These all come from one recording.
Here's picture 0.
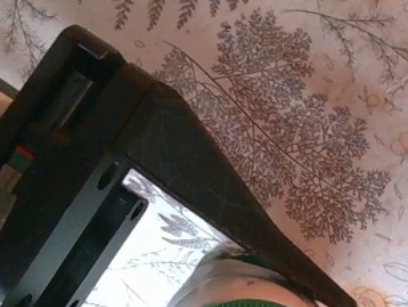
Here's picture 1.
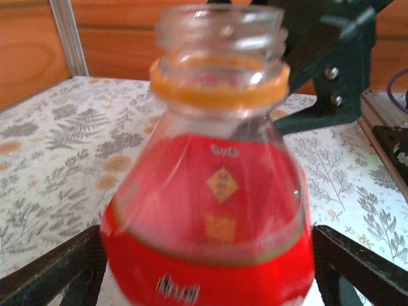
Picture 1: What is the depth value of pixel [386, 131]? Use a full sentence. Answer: From the look of it, pixel [386, 131] is 17 inches from the camera.
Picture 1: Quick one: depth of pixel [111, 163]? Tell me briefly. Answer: The image puts pixel [111, 163] at a depth of 14 inches.
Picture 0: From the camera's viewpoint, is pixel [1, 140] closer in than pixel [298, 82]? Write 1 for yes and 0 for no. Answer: 1
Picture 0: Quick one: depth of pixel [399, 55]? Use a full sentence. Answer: Seen from the camera, pixel [399, 55] lies at a depth of 12 inches.
